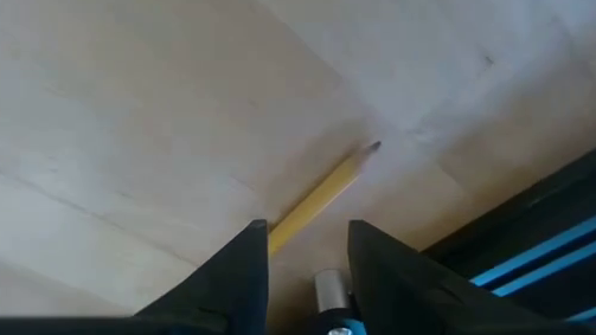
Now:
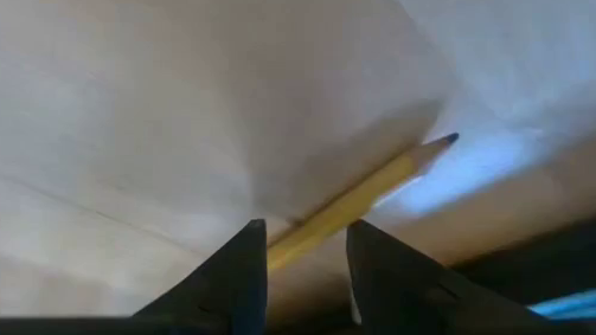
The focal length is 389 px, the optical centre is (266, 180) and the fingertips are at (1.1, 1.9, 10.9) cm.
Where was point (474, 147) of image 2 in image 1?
[387, 152]
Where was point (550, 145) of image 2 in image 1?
[437, 148]
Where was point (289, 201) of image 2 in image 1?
[264, 206]
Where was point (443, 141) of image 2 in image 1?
[373, 147]
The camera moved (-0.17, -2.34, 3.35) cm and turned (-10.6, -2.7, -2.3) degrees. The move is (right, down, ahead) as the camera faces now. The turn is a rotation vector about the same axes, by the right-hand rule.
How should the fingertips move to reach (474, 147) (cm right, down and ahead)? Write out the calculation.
Match in image 1: (387, 152)
Lens distortion: small
With the camera's turn undone = (387, 152) rotated by (10.6, 2.7, 2.3) degrees = (414, 82)
Shift in y = 82 - 147 = -65 px
Pixels from centre = 82 - 180 = -98 px
Depth = (focal length * move down - pixels from centre * move ahead) / shift = (389 * (-2.34) - (-98) * 3.35) / (-65) = (-910.26 - (-328.3)) / (-65) = -581.96 / (-65) = 9.0 cm
Right of the camera = (x - centre x) * depth / focal length = (474 - 266) * 9.0 / 389 = 4.8 cm
Down from the camera = (y - centre y) * depth / focal length = (147 - 180) * 9.0 / 389 = -0.8 cm
Offset = (right, down, depth) - fingertips = (4.8, -0.8, 9.0) - (1.1, 1.9, 10.9) = (3.7, -2.7, -1.9) cm
Would closing now pinch that exact spot? no
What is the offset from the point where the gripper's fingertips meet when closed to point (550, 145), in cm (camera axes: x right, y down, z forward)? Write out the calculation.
Match in image 1: (437, 148)
Lens distortion: small
With the camera's turn undone = (437, 148) rotated by (10.6, 2.7, 2.3) degrees = (468, 80)
Shift in x = 468 - 550 = -82 px
Pixels from centre = 468 - 266 = 202 px
Depth = (focal length * move right - pixels from centre * move ahead) / shift = (389 * (-0.17) - 202 * 3.35) / (-82) = (-66.13 - 676.7) / (-82) = -742.83 / (-82) = 9.1 cm
Right of the camera = (x - centre x) * depth / focal length = (550 - 266) * 9.1 / 389 = 6.6 cm
Down from the camera = (y - centre y) * depth / focal length = (145 - 180) * 9.1 / 389 = -0.8 cm
Offset = (right, down, depth) - fingertips = (6.6, -0.8, 9.1) - (1.1, 1.9, 10.9) = (5.5, -2.7, -1.8) cm
Would closing now pinch that exact spot? no
